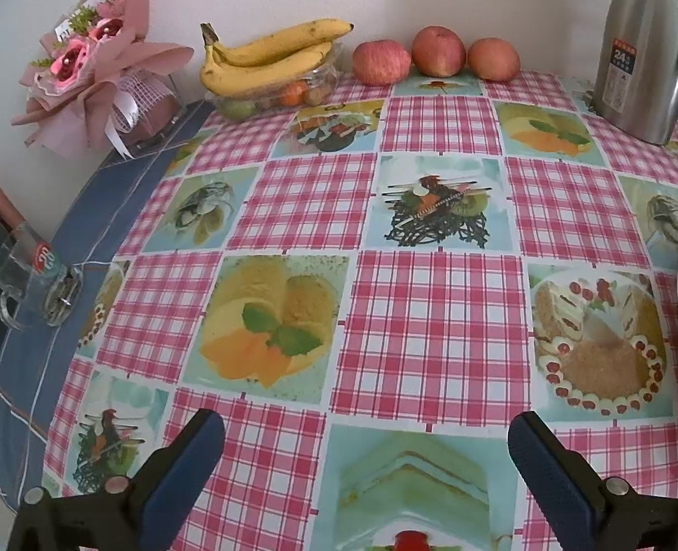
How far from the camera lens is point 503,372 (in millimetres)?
186

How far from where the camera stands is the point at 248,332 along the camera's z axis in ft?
0.800

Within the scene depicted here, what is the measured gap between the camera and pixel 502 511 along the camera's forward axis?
139 millimetres

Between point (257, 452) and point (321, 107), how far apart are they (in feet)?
1.314

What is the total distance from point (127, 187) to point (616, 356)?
1.972ft

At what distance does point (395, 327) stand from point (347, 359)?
0.037 m

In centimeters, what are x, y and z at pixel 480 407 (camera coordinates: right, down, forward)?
(8.2, 7.6, 17.7)

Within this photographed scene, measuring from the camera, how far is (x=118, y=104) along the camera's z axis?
1.252 ft

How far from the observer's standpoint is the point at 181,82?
20.75 inches

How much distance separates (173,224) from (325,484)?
303 millimetres

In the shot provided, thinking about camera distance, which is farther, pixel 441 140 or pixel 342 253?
pixel 441 140

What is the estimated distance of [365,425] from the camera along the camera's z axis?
0.187m

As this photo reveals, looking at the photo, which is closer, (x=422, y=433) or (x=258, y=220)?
(x=422, y=433)

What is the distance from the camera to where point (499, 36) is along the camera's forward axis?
14.78 inches

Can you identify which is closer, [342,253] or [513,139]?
[342,253]

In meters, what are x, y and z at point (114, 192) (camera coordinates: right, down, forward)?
(-0.350, -0.138, 0.445)

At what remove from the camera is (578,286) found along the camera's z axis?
0.668 feet
